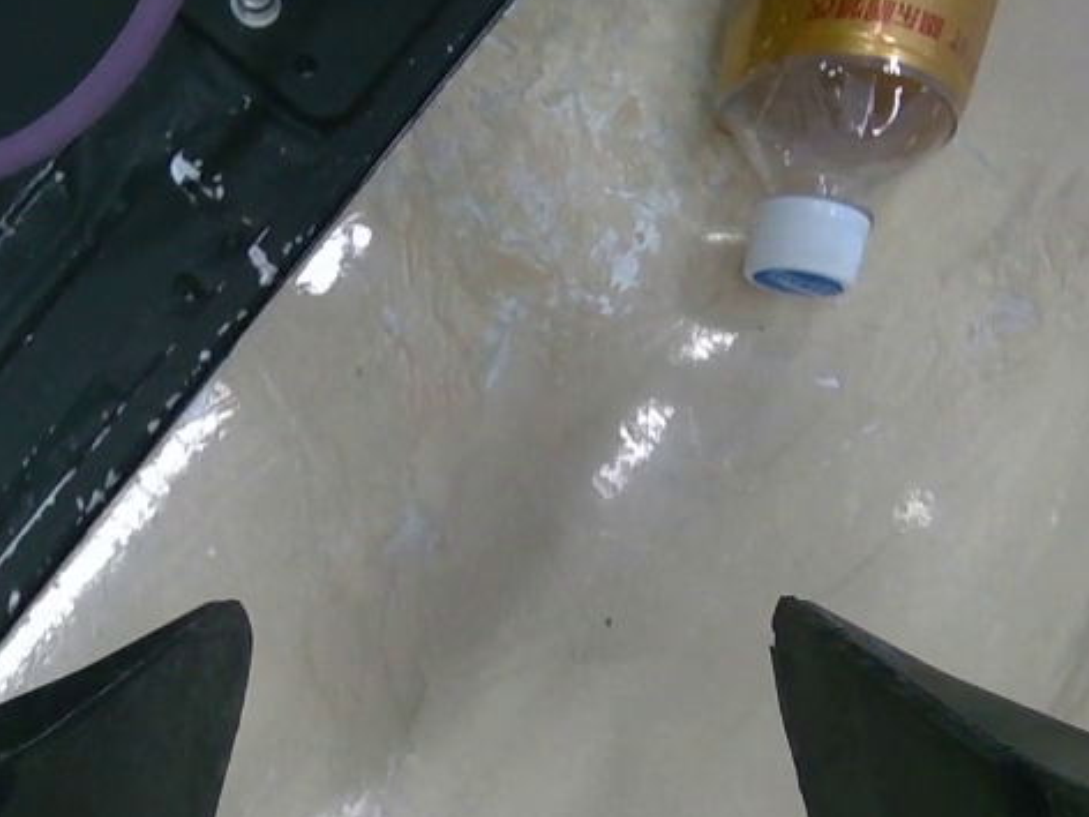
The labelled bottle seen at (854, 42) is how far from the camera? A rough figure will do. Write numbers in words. Twenty-one centimetres.
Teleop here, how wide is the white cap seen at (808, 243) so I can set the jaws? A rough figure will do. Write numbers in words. Three centimetres.
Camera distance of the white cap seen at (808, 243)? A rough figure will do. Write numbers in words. Twenty-three centimetres.
